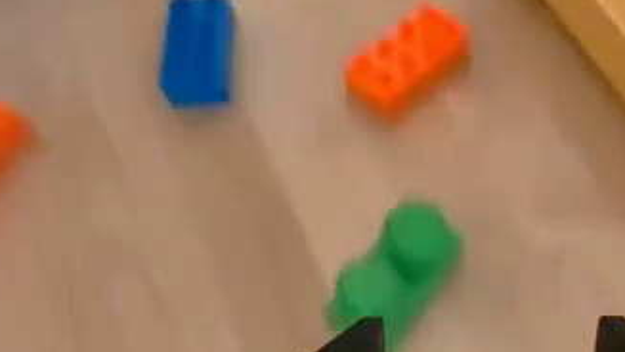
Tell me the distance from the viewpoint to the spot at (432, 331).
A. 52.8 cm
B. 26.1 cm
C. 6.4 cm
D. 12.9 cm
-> B
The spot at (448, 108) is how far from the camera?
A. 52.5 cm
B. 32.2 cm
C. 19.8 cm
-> B
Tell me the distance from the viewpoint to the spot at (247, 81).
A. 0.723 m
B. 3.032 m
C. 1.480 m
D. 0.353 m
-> D
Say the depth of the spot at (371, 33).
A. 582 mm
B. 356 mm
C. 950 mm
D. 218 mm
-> B
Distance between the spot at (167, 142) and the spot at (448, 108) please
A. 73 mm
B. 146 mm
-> B
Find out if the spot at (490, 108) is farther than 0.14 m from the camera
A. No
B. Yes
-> B
